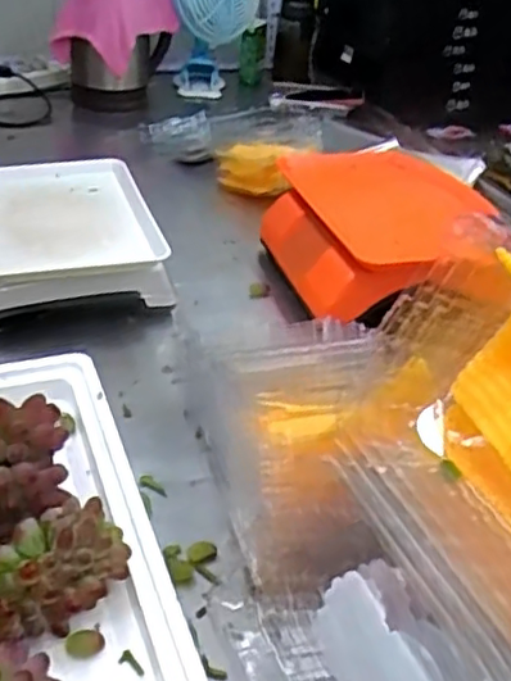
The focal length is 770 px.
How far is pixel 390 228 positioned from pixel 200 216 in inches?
11.41

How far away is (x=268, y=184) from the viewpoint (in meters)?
1.122

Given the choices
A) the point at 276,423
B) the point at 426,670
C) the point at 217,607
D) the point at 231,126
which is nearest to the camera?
the point at 426,670

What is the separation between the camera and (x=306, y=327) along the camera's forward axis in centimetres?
82.0

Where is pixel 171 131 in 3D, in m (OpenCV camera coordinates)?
(-0.138, -0.343, 1.237)

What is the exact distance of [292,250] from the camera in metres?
0.971

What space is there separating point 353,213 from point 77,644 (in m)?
0.711

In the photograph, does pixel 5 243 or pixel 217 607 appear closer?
pixel 217 607

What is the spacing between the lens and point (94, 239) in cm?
89.8

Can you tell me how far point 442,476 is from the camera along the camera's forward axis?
43.6cm

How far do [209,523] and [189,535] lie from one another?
20mm

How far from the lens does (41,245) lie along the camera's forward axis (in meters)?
0.893

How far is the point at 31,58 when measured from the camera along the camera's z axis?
1488 millimetres

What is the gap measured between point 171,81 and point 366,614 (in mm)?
1236

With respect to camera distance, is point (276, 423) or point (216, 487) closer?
point (276, 423)

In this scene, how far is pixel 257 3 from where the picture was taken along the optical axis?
1.390m

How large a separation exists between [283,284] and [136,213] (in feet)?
0.738

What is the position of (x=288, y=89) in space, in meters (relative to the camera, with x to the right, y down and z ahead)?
(0.064, -0.490, 1.474)

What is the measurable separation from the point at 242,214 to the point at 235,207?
0.042 metres

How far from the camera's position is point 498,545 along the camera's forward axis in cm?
39.8

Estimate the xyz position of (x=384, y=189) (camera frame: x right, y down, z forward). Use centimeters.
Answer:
(17.7, -20.9, 105.8)

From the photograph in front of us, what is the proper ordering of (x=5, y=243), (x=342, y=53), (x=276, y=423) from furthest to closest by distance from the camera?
(x=342, y=53) → (x=5, y=243) → (x=276, y=423)
